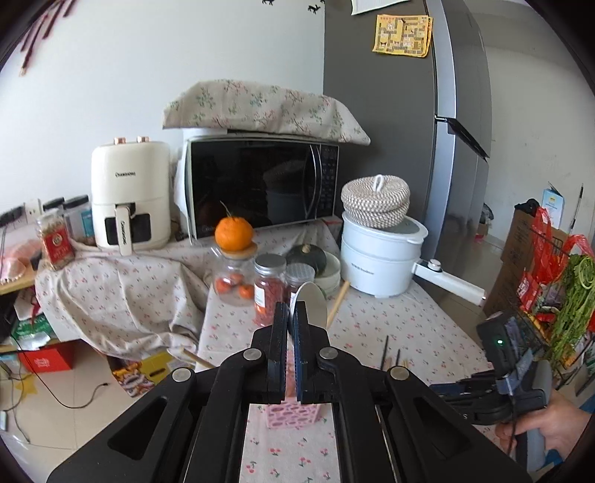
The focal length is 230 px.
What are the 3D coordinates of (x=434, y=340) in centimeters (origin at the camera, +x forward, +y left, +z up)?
(40.9, -32.2, -20.2)

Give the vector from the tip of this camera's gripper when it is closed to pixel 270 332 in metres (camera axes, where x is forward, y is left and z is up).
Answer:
(-0.034, 0.009, -0.001)

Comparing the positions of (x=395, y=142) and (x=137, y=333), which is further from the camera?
(x=395, y=142)

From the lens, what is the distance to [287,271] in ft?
1.440

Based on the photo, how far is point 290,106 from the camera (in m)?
0.506

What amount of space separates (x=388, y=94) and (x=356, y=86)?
164 millimetres

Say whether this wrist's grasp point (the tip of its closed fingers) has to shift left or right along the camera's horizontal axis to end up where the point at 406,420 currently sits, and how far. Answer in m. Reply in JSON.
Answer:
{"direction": "right", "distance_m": 0.033}

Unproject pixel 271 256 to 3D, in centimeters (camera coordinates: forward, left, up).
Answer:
(42.7, 3.7, -1.1)

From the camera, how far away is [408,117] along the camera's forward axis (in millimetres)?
587

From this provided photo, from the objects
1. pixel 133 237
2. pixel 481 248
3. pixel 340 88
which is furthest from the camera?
pixel 481 248

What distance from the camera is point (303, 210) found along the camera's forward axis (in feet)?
2.285

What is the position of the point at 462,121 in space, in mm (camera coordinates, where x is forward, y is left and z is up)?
(485, -550, 414)

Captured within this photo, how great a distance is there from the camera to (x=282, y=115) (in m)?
0.506

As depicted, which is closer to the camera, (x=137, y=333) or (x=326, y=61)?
(x=137, y=333)

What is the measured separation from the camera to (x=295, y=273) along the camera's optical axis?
0.433 metres

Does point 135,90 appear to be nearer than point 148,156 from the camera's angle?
No

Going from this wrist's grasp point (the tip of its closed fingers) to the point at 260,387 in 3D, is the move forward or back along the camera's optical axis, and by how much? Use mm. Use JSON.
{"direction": "back", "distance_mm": 63}

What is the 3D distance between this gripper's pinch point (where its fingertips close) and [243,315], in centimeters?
38.2

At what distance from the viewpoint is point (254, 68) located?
0.696m

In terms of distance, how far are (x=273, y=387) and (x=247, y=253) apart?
42.6cm

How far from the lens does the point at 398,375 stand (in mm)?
64

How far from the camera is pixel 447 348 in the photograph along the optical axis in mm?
381

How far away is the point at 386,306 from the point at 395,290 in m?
0.053

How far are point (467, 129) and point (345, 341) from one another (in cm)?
78.5

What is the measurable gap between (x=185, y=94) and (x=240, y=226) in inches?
12.27

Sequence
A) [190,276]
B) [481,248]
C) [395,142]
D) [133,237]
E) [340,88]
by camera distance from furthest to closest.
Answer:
[481,248] > [340,88] > [395,142] > [190,276] > [133,237]

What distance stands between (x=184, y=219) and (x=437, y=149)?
2.576 ft
